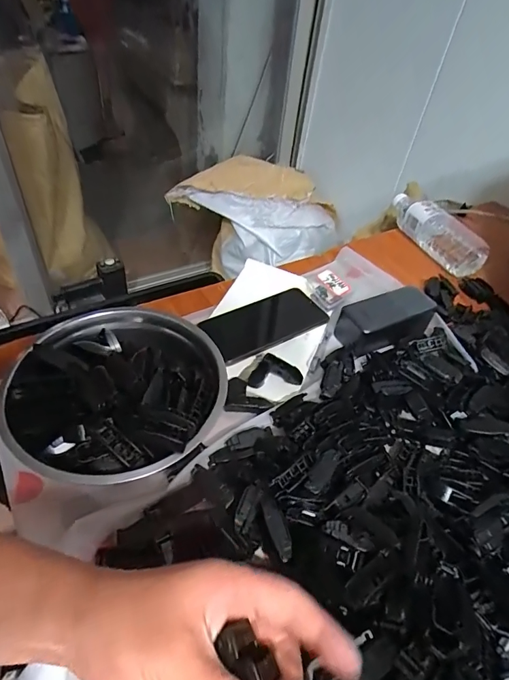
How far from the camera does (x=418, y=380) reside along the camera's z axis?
17.83 inches

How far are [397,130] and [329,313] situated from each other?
1089 millimetres

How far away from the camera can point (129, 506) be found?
348 mm

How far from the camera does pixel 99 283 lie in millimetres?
1177

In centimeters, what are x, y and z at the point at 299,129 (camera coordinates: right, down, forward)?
(13.1, -61.8, 120.3)

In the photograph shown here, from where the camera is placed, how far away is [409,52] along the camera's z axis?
3.867 feet

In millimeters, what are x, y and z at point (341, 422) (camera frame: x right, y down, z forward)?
(87, 83, 411)

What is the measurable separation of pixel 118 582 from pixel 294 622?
90mm

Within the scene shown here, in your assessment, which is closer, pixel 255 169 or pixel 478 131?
pixel 478 131

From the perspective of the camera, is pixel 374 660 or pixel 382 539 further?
pixel 382 539

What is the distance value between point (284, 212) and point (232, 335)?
0.712 meters

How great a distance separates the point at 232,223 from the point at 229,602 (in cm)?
105.1

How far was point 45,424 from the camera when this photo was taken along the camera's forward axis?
367 mm

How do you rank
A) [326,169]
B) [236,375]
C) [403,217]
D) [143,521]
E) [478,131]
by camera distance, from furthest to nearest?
[326,169]
[478,131]
[403,217]
[236,375]
[143,521]

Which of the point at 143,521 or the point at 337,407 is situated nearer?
the point at 143,521

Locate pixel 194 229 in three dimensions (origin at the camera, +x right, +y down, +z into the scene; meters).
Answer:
(-0.210, -0.385, 1.422)

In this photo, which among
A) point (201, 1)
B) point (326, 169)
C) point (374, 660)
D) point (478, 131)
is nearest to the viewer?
point (374, 660)

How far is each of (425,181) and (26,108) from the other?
3.234ft

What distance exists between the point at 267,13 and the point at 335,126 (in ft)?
1.125

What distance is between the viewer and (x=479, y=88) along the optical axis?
82.1 centimetres

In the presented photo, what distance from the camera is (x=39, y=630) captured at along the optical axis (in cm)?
20.1

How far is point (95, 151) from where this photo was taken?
77.26 inches

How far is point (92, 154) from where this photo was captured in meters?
2.018
